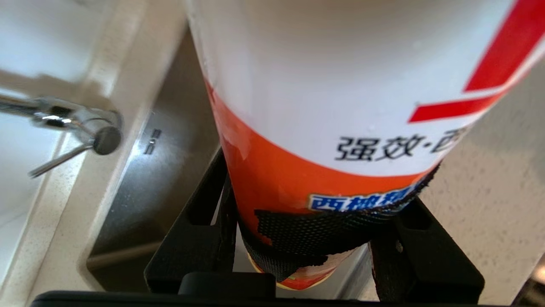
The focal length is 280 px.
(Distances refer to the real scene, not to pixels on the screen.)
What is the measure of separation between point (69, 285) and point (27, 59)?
1.253 ft

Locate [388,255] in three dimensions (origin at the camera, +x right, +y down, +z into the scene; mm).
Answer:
(36, 31, 87)

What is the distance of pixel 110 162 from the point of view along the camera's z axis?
1.549 ft

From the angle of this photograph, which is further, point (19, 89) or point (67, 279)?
point (67, 279)

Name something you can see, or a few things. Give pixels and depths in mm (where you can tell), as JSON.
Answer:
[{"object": "tap", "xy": [85, 128], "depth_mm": 393}, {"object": "orange-and-white bottle", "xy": [340, 107]}]

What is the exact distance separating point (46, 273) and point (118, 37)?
463 millimetres

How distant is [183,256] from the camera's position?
77 millimetres

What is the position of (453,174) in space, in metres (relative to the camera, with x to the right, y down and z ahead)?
(0.183, 0.018, 0.279)

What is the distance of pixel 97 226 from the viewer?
1.587ft

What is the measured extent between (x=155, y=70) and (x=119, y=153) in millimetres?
153

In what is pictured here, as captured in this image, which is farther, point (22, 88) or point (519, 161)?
point (22, 88)

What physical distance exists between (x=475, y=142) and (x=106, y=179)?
532 mm

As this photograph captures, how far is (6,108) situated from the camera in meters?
0.342

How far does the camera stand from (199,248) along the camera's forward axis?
7.9cm

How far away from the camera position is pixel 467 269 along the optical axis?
2.82 inches

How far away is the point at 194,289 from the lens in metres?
0.065

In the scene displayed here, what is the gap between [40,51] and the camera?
38.8 cm

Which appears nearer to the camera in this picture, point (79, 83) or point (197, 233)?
point (197, 233)
